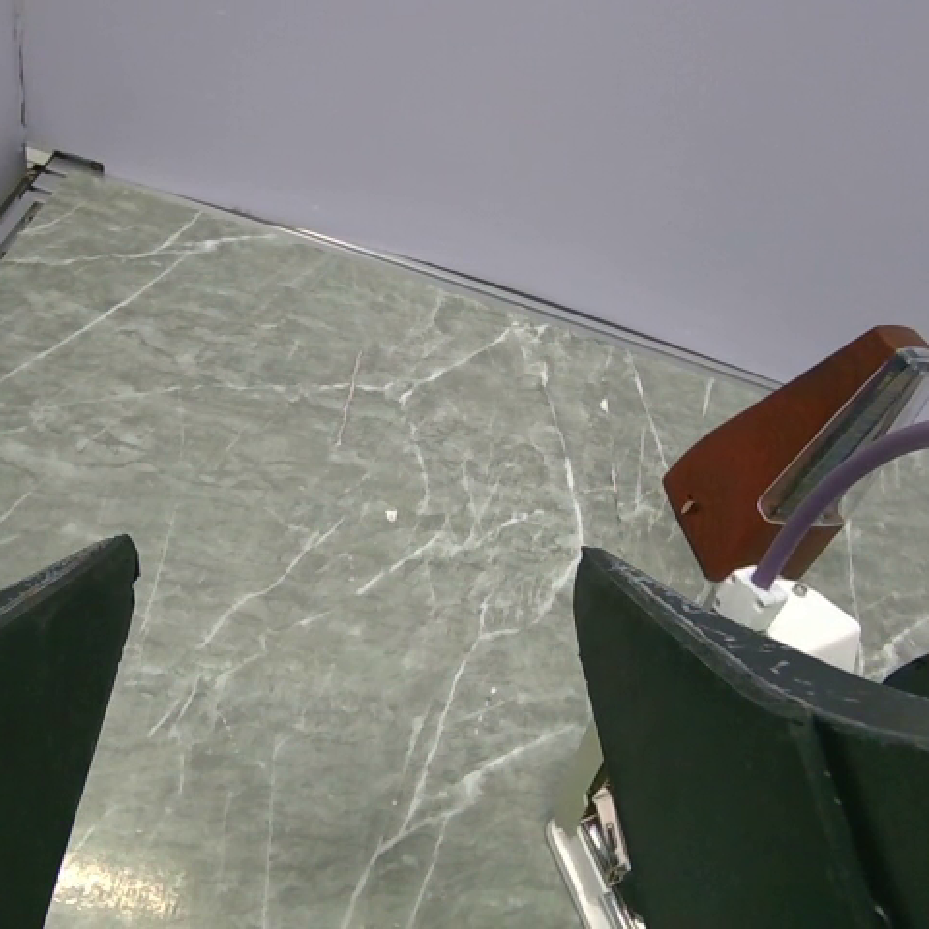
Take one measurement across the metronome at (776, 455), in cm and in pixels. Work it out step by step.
Physical span ≈ 20.4 cm
Edge pixels: (688, 537), (912, 331)
Apparent span = √((912 - 688)² + (537 - 331)²) = 304 px
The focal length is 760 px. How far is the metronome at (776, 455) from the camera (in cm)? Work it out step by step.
Distance from the camera = focal length · physical span / apparent span = 760 · 20.4 / 304 = 51.0 cm
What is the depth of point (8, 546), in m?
0.431
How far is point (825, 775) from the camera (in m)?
0.065
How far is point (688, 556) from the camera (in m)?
0.585
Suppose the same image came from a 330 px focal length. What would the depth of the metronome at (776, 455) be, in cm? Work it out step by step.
Distance from the camera = focal length · physical span / apparent span = 330 · 20.4 / 304 = 22.1 cm
